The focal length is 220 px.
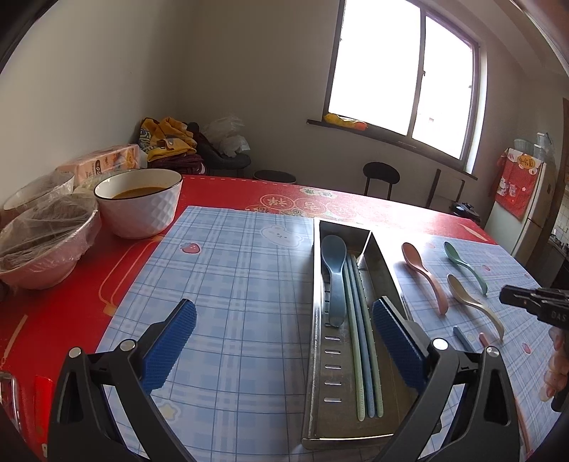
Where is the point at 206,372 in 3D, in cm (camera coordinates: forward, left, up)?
(13.9, 6.0, -10.6)

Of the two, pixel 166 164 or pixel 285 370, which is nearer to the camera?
pixel 285 370

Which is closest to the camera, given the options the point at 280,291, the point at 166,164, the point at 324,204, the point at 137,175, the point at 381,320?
the point at 381,320

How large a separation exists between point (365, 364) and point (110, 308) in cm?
25.1

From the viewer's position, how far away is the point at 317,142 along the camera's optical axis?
1.188 m

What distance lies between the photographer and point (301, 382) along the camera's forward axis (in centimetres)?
14.5

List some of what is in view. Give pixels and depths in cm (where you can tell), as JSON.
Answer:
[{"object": "table", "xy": [231, 188], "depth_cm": 49.3}, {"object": "blue plaid mat", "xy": [242, 270], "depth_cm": 25.4}, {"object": "white ribbed bowl", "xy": [142, 203], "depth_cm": 23.2}, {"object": "long steel perforated tray", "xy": [322, 355]}]

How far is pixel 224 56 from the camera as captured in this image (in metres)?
0.896

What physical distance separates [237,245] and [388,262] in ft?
0.649

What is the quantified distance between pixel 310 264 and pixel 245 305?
0.361 feet

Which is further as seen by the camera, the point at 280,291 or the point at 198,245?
the point at 198,245

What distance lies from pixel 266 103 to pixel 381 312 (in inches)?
49.33

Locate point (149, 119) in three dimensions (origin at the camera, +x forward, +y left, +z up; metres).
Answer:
(0.694, 0.559, 0.489)

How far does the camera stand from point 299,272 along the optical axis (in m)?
0.268

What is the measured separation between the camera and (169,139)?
688 millimetres

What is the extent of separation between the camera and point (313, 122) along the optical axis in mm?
1118

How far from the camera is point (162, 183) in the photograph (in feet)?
1.086

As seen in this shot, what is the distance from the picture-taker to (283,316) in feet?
0.671
